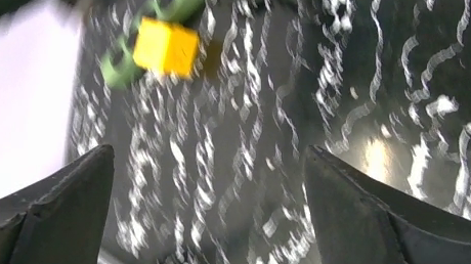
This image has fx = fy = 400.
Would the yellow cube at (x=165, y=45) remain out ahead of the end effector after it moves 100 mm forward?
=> Yes.
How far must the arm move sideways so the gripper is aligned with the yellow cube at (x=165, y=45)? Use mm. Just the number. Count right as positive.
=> -57
